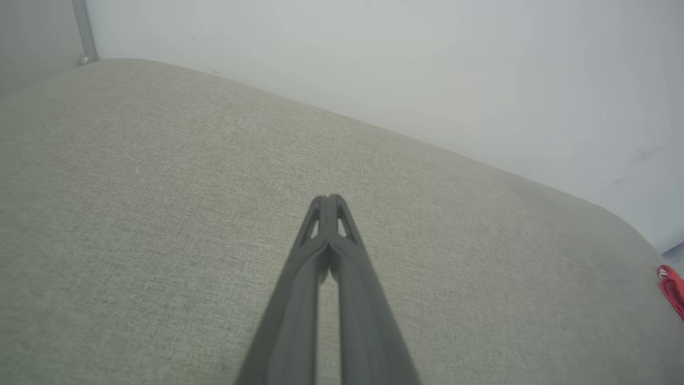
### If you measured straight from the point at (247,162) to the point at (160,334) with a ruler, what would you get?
A string stretched from the point at (247,162) to the point at (160,334) would measure 17cm.

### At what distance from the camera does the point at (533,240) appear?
Measured from the camera, the point at (533,240) is 34cm away.

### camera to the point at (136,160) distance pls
In this image, the depth of the point at (136,160) is roughly 24cm.

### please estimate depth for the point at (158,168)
Seen from the camera, the point at (158,168) lies at a depth of 24cm.

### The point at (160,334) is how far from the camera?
In this image, the depth of the point at (160,334) is roughly 15cm.

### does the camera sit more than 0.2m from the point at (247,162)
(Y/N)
Y

